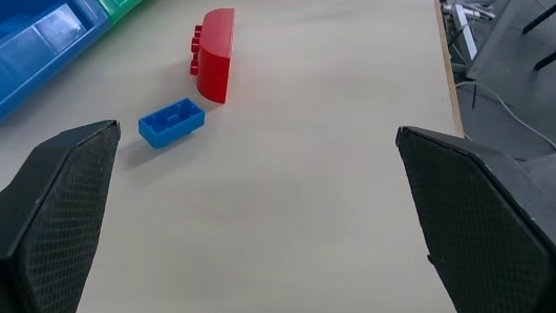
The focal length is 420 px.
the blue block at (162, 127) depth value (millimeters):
212
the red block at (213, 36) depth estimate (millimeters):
239
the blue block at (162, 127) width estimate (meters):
0.02
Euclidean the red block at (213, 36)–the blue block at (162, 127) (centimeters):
6
